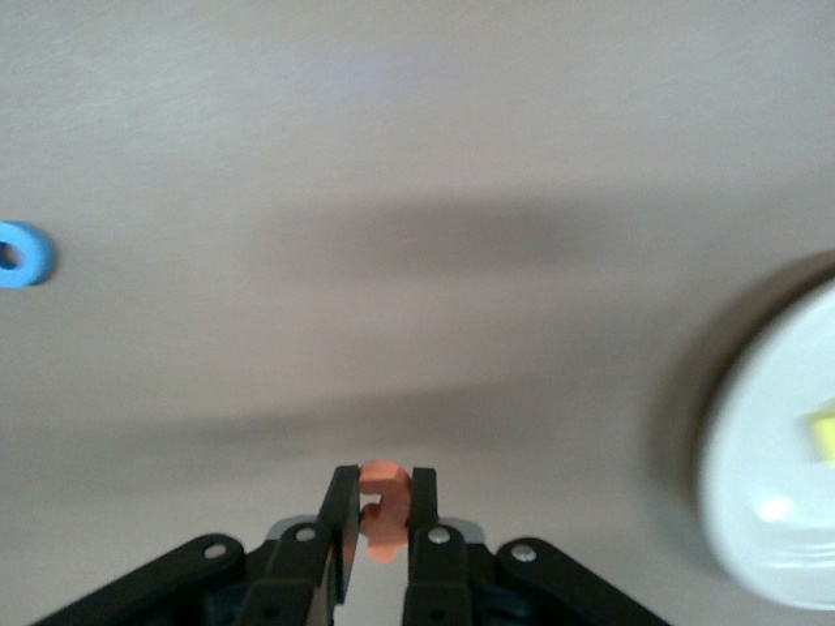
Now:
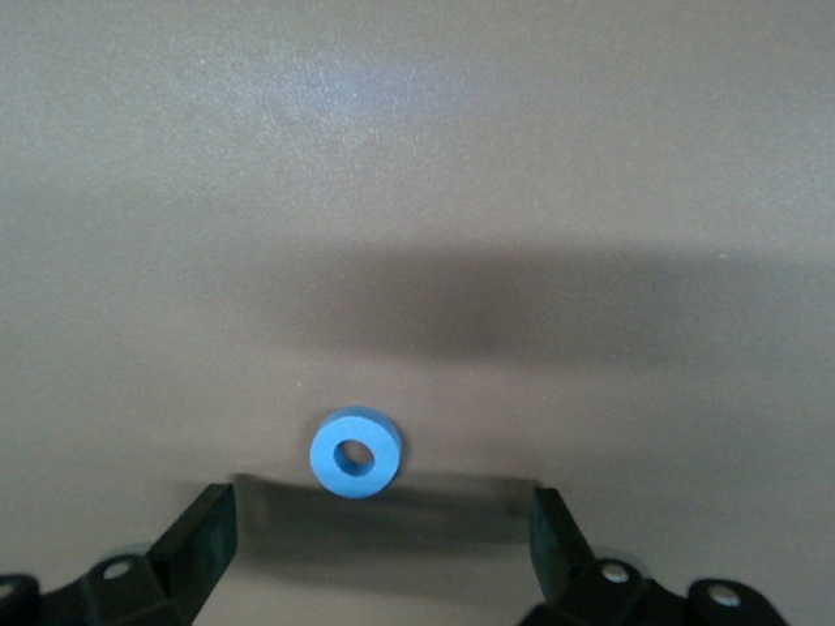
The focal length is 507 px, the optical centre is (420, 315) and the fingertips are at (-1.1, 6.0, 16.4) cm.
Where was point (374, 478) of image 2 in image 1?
[20, 272]
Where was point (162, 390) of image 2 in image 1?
out of view
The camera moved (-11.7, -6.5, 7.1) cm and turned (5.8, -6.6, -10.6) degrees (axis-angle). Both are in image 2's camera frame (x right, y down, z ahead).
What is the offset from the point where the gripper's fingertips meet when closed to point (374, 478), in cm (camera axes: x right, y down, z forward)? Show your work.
In image 1: (20, 272)
Lens distortion: small
Corrected for the turn = (20, 272) rotated by (-5.8, 6.6, 10.6) degrees = (119, 263)
Parallax in x = 119 − 374 = -255 px
Pixels from centre = 119 − 420 = -301 px
Depth = (focal length × move right − pixels from centre × move ahead) ÷ parallax = (507 × (-11.7) − (-301) × 7.1) ÷ (-255) = (-5931.9 − (-2137.1)) ÷ (-255) = -3794.8 ÷ (-255) = 14.9 cm
Right of the camera = (x − centre x) × depth ÷ focal length = (374 − 420) × 14.9 ÷ 507 = -1.4 cm
Down from the camera = (y − centre y) × depth ÷ focal length = (478 − 315) × 14.9 ÷ 507 = 4.8 cm
Offset = (right, down, depth) − fingertips = (-1.4, 4.8, 14.9) − (-1.1, 6.0, 16.4) = (-0.3, -1.2, -1.5) cm
Between the fingers? maybe
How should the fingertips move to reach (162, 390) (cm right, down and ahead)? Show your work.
In image 1: out of view, so can't triangulate
Depth ≈ 14.6 cm
Right of the camera = (x − centre x) × depth ÷ focal length = (162 − 420) × 14.6 ÷ 507 = -7.4 cm
Down from the camera = (y − centre y) × depth ÷ focal length = (390 − 315) × 14.6 ÷ 507 = 2.2 cm
Offset = (right, down, depth) − fingertips = (-7.4, 2.2, 14.6) − (-1.1, 6.0, 16.4) = (-6.3, -3.8, -1.8) cm
Between the fingers? no
